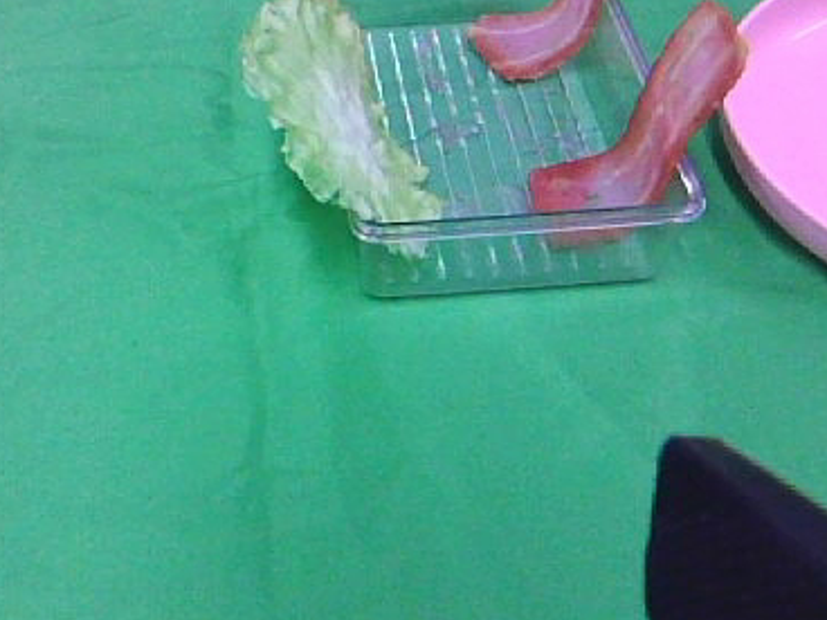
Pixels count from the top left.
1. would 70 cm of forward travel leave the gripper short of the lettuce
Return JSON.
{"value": false}
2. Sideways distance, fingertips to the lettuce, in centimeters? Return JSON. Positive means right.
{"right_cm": 1.1}
